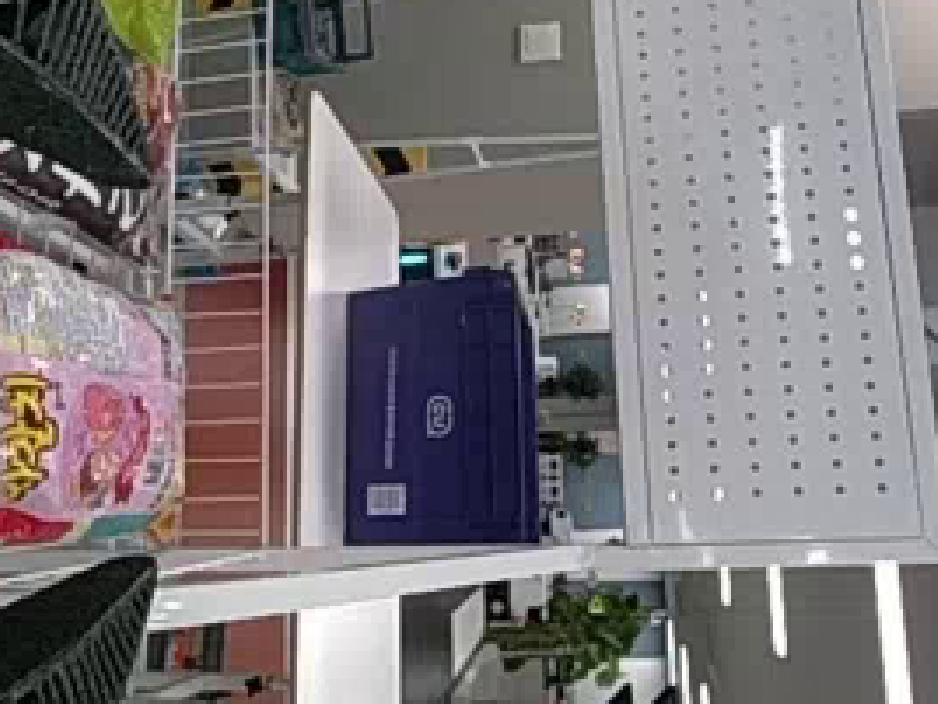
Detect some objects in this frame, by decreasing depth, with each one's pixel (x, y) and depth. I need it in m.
green potted plant: [586, 635], 8.343 m
dark blue box: [442, 450], 1.344 m

